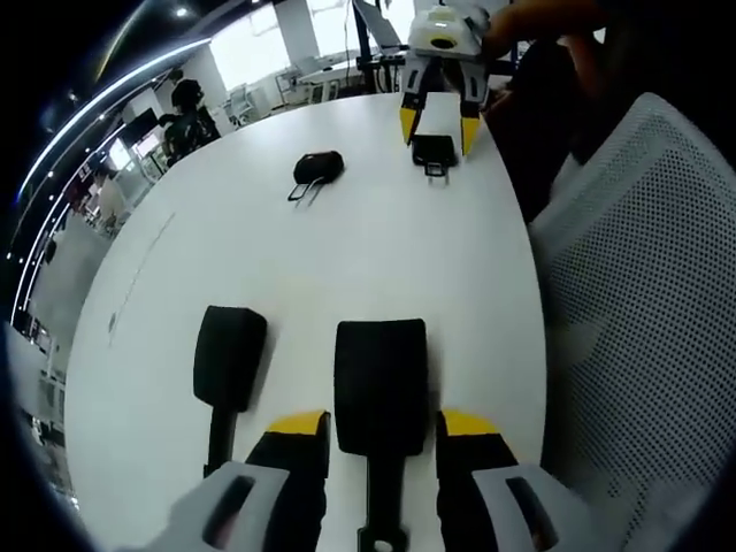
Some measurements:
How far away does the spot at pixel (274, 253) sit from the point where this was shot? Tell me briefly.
About 211 millimetres.
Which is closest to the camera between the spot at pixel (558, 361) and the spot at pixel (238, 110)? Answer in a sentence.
That would be the spot at pixel (558, 361).
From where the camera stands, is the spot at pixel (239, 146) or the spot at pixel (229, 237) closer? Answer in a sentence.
The spot at pixel (229, 237) is closer.
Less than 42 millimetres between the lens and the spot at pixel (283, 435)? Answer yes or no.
No.
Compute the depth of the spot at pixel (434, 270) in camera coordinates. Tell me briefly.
Estimated at 178 millimetres.
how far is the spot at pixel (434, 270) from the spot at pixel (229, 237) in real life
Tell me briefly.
Straight line: 227 millimetres.
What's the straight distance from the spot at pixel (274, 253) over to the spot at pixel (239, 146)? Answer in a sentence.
I get 405 millimetres.
